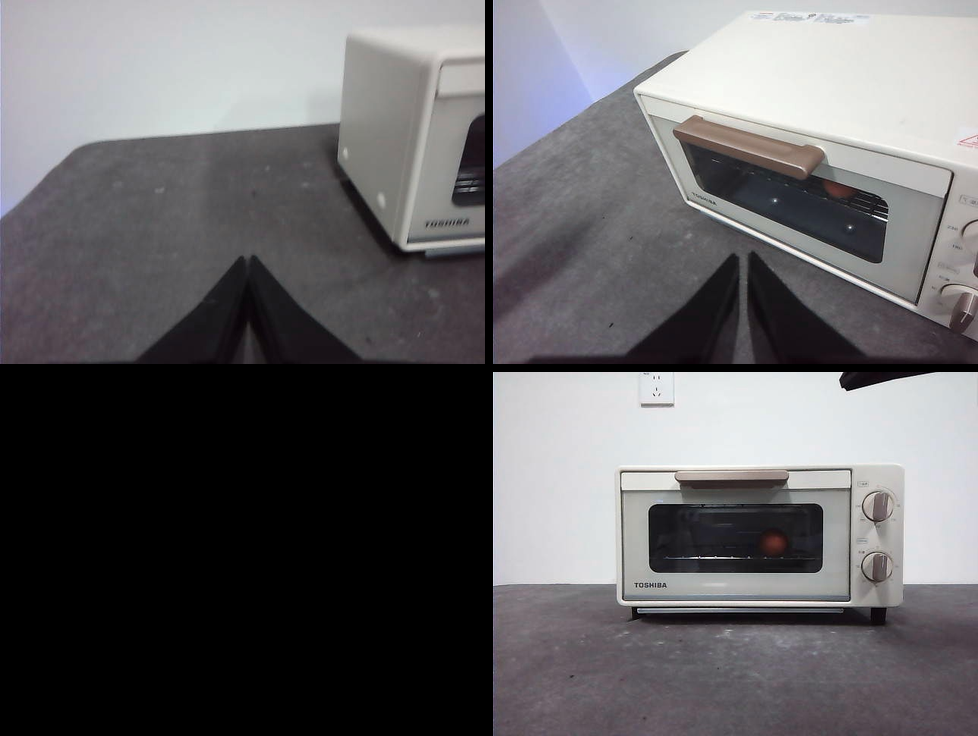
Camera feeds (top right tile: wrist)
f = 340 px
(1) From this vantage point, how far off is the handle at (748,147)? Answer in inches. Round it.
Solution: 10in.
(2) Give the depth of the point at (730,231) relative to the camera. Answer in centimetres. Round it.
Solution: 45cm.
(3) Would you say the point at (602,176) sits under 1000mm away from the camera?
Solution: Yep.
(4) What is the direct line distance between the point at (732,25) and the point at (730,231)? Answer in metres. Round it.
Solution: 0.26m.
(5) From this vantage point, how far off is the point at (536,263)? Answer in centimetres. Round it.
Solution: 48cm.
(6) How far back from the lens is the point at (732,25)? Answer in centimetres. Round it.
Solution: 42cm.
